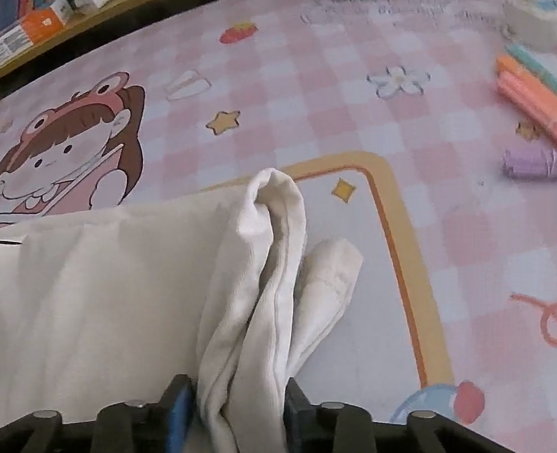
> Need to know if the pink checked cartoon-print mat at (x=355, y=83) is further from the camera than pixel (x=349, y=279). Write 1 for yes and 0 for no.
1
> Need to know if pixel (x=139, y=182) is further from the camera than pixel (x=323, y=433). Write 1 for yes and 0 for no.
1
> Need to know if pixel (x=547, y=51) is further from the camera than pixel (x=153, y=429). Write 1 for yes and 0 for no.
1
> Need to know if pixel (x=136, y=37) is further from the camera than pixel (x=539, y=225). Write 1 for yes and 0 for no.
1
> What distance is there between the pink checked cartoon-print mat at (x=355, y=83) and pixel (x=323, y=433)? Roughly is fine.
10 inches.
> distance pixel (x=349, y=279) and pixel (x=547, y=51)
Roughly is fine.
11 inches.
